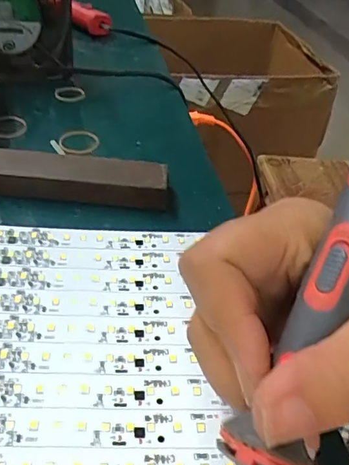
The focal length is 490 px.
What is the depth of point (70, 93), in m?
0.455
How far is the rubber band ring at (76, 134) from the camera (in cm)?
39.0
